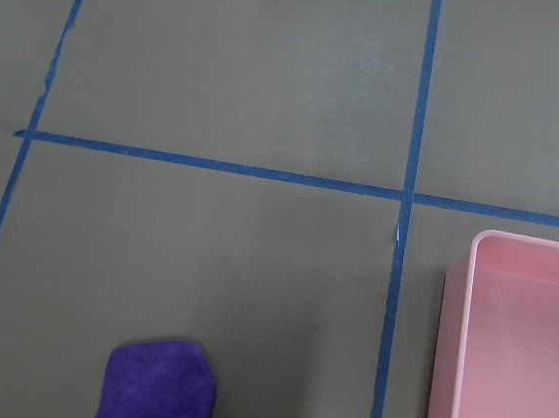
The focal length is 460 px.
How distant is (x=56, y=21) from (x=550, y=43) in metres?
0.539

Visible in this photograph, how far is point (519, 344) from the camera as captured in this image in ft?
1.305

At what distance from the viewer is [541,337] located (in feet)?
1.303

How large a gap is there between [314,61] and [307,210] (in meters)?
0.163

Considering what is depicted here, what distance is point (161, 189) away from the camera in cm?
46.3

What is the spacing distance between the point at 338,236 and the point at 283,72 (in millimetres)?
184

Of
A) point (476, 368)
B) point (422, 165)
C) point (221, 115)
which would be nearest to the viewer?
point (476, 368)

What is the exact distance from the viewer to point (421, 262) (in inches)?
16.64

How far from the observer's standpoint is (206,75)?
1.604 ft

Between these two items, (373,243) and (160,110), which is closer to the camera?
(373,243)

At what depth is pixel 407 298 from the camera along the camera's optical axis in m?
0.416

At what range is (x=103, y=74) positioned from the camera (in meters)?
0.500

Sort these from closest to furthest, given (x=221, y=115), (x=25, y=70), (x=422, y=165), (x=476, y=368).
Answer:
(x=476, y=368) < (x=422, y=165) < (x=221, y=115) < (x=25, y=70)

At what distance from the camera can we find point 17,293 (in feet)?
1.477

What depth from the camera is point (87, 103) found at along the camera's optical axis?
0.493 metres

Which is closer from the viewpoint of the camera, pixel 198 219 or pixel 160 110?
pixel 198 219

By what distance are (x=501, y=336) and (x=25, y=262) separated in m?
0.457

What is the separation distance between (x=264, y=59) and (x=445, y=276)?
0.944 feet

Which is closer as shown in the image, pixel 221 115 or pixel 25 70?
pixel 221 115

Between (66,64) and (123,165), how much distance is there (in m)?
0.143

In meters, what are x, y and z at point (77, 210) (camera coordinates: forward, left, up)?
(0.465, 0.206, -0.001)

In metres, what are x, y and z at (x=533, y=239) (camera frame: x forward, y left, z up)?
(0.321, -0.180, -0.021)

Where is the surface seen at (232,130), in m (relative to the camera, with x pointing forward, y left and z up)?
(0.471, 0.049, 0.081)
